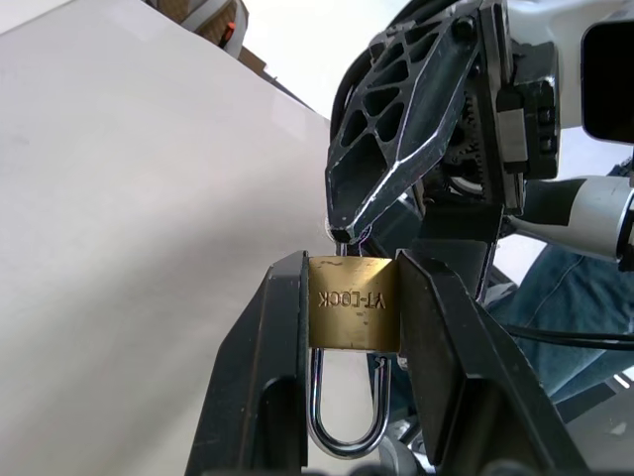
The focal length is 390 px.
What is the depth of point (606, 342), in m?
0.294
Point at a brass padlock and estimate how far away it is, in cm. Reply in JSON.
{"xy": [353, 290], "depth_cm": 9.9}
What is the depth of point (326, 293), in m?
0.100
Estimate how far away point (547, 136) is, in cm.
12.5
